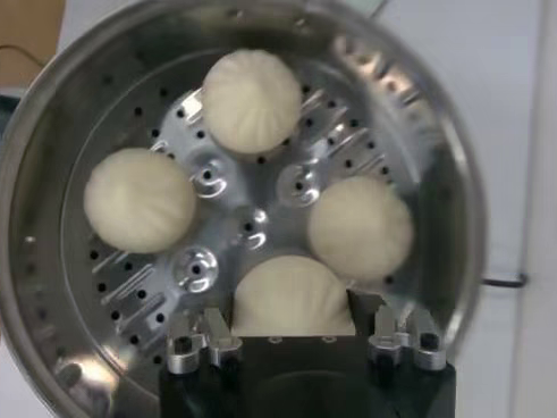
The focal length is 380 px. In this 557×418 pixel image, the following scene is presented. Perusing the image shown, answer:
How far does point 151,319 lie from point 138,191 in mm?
101

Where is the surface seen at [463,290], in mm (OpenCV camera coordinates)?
(112, 49, 224)

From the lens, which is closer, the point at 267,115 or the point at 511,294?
the point at 267,115

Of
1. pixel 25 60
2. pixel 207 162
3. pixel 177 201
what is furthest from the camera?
pixel 25 60

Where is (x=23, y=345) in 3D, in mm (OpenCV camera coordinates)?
(-142, 76, 204)

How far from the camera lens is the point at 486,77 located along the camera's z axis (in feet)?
1.52

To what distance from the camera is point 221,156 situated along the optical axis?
29.3 cm

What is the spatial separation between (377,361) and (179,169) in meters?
0.19

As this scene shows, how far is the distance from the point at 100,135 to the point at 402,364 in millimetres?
261

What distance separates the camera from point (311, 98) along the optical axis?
0.29 m

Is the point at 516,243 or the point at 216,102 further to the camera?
the point at 516,243

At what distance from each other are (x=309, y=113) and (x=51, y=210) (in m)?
0.20

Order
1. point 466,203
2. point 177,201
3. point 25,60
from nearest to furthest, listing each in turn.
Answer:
point 466,203, point 177,201, point 25,60

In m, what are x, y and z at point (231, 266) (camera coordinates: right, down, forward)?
(-0.036, 0.044, 0.286)

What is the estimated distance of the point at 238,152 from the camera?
293 millimetres

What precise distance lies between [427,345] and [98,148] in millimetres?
262

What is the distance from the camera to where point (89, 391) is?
228 mm

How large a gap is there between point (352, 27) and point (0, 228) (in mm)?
245

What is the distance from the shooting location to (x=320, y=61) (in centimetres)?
28.2

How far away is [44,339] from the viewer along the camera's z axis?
0.23m

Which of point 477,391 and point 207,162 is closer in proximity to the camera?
point 207,162

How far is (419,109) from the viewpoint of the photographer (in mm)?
250

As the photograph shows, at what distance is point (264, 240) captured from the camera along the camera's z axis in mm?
288
